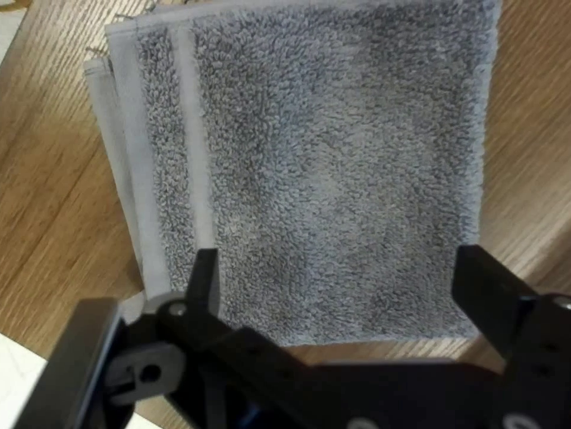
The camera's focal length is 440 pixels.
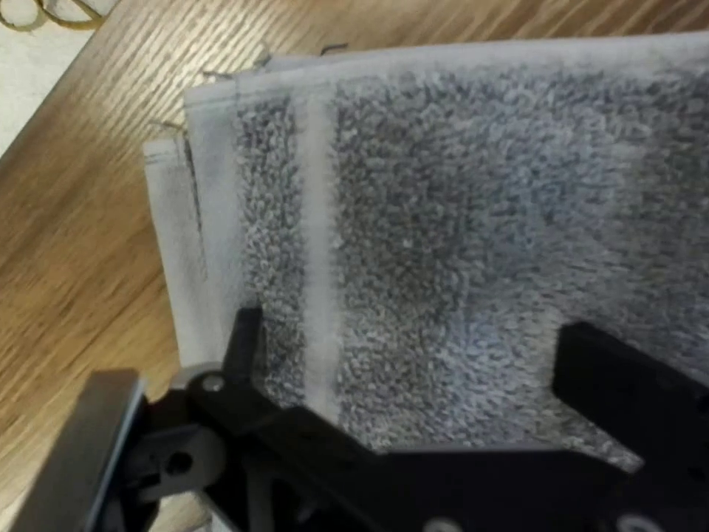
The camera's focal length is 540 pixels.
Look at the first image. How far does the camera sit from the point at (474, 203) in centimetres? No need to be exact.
21 cm
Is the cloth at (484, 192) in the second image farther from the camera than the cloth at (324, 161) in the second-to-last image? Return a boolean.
false
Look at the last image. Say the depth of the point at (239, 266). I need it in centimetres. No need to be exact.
15 cm
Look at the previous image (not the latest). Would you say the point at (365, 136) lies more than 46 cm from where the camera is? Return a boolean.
false
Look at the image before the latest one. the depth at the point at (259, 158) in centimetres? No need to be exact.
21 cm
